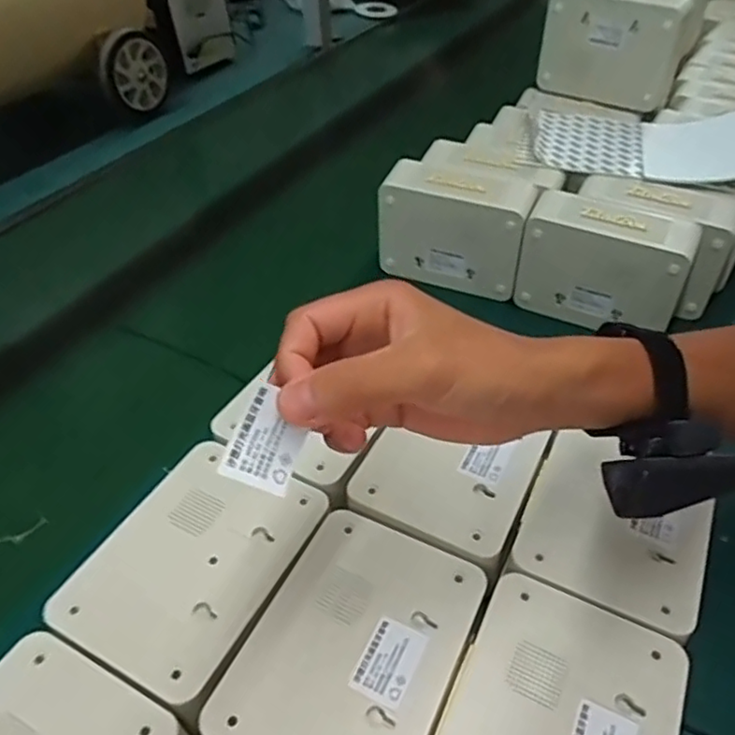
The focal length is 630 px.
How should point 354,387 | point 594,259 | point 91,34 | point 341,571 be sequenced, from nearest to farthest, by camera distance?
point 354,387 < point 341,571 < point 594,259 < point 91,34

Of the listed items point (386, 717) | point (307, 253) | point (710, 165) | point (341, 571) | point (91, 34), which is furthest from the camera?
point (307, 253)

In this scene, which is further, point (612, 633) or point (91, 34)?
point (91, 34)

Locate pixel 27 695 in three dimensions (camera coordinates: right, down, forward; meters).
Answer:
(-0.165, 0.159, 0.316)

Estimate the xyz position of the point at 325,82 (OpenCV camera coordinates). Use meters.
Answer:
(-0.075, -0.523, 1.160)

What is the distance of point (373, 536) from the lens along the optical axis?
1.242 feet

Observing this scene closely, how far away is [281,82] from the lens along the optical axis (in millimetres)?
1143

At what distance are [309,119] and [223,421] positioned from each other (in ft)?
3.04

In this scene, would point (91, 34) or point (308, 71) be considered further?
point (308, 71)

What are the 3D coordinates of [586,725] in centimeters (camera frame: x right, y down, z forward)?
(10.6, 17.2, 30.2)

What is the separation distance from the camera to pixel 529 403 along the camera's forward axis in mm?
279

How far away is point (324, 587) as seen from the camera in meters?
0.36

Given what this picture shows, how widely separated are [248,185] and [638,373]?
107.7 cm

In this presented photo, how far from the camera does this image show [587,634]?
33.4cm

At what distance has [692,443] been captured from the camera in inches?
11.60

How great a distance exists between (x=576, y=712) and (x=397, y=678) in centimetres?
8.9

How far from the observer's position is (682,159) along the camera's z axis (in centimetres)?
68.2

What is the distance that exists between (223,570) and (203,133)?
3.295 ft

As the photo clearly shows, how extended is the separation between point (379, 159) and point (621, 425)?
1054mm

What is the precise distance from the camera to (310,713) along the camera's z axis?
0.31m

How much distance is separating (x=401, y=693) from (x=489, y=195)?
0.40m

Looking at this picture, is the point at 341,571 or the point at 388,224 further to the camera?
the point at 388,224

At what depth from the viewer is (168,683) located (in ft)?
1.05
